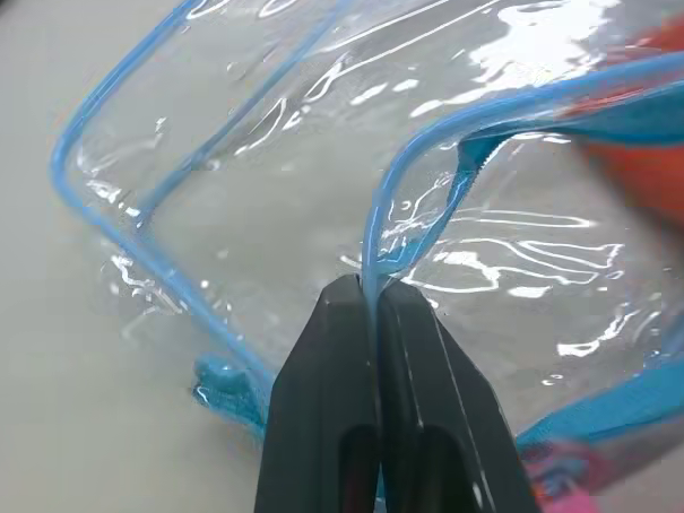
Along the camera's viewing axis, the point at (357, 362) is 2.6 inches out.
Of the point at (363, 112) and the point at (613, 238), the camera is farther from the point at (363, 112).
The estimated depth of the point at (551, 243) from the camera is 5.4 inches.
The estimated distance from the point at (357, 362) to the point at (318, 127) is 5.0 inches.
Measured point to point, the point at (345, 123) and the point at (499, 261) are 3.1 inches apart.
